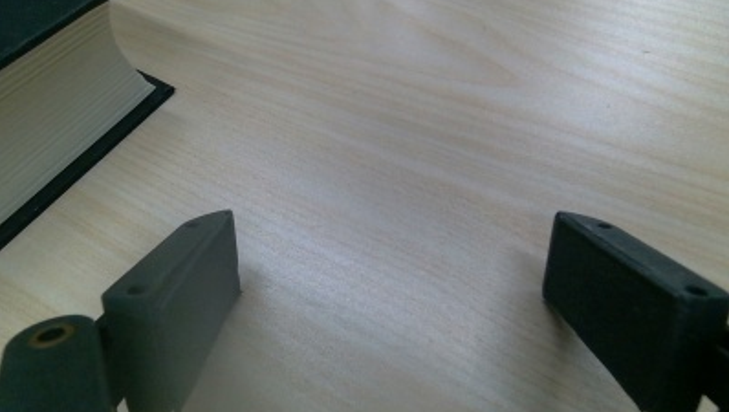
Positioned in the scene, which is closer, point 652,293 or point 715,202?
point 652,293

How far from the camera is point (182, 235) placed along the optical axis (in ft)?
0.250

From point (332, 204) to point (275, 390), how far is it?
0.052 metres

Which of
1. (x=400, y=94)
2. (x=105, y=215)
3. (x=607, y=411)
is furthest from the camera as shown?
(x=400, y=94)

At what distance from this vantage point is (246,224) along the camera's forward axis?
0.113 m

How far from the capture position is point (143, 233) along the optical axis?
11.1 centimetres

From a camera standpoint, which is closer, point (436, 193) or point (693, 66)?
point (436, 193)

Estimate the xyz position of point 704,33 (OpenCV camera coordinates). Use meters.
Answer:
(0.130, -0.066, 0.155)

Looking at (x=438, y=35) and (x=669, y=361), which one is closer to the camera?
(x=669, y=361)

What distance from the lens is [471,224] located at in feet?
0.374

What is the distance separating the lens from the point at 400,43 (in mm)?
151

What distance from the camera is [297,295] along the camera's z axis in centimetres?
10.3

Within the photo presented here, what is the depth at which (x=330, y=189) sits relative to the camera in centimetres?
11.9

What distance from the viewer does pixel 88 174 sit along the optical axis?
0.395 ft

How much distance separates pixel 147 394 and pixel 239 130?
0.288 feet

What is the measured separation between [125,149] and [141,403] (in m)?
0.091

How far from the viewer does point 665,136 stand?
131 mm

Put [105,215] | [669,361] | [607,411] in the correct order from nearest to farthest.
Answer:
[669,361] → [607,411] → [105,215]

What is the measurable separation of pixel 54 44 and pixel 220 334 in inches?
3.40

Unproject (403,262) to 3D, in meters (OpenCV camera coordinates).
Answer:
(0.011, 0.015, 0.108)

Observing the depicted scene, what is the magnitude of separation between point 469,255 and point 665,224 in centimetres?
5.8

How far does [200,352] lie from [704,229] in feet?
0.443

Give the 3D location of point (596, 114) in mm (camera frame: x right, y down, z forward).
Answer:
(78, -31, 135)
